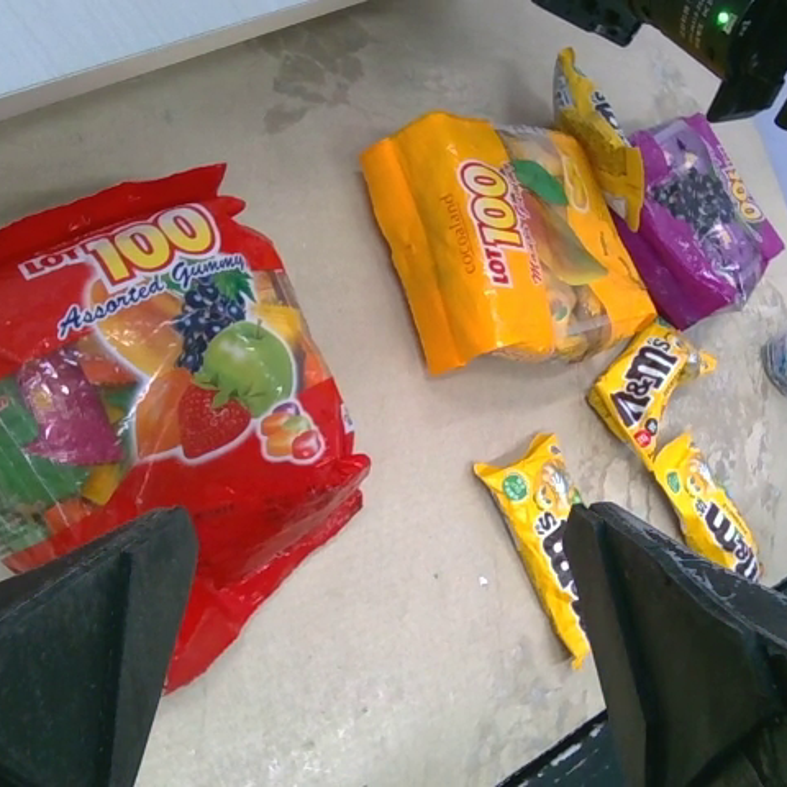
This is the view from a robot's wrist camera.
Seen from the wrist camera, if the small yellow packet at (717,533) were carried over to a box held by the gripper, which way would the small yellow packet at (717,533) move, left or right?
left
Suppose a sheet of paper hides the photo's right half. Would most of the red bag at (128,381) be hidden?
no
